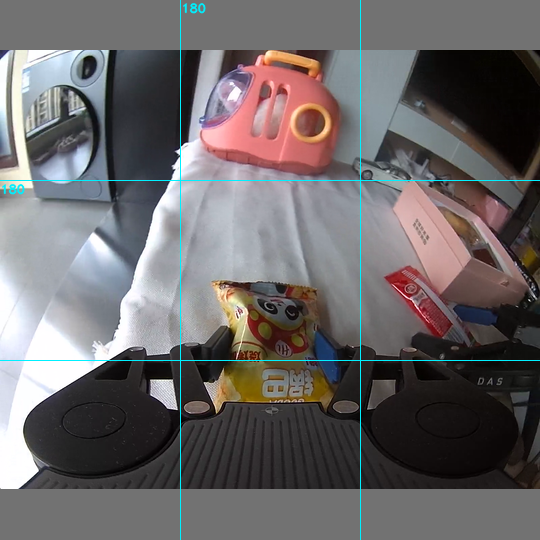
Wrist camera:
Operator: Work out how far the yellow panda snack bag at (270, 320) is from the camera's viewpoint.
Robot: 14.2 cm.
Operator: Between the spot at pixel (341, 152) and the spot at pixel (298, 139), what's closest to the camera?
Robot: The spot at pixel (298, 139).
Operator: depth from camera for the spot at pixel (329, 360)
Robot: 11.6 cm.
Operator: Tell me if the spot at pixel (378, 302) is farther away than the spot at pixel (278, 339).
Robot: Yes.
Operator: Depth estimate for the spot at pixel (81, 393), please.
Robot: 5.4 cm.
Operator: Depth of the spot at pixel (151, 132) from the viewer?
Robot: 85.1 cm.
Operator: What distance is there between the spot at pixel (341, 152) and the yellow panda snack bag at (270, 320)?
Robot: 150.5 cm.
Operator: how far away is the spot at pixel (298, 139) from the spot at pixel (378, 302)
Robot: 24.1 cm.
